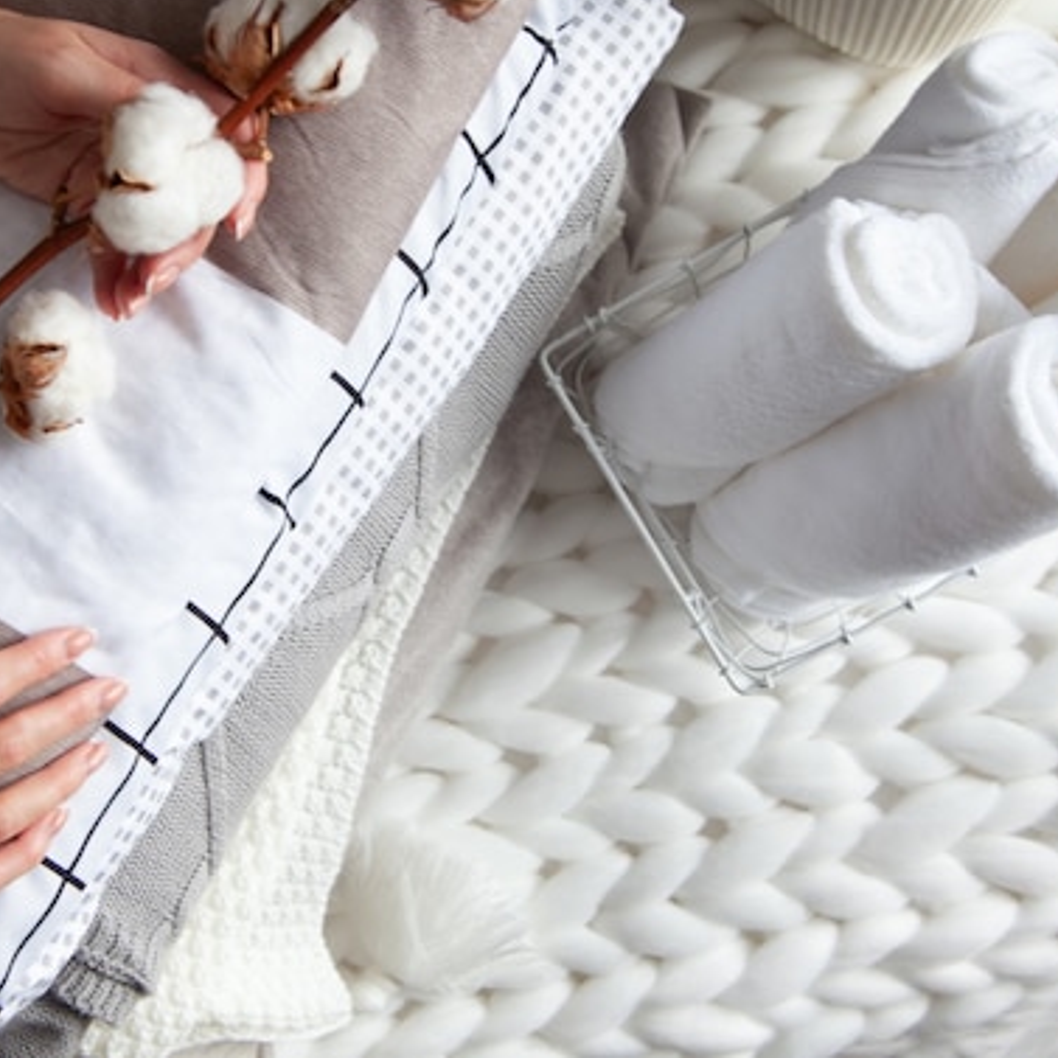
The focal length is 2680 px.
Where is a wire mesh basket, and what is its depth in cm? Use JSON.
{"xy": [669, 529], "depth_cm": 108.9}
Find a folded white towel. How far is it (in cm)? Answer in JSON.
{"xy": [927, 478], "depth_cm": 92.9}
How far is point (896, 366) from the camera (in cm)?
92.3
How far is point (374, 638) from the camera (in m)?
1.064
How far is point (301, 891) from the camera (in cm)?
105.5
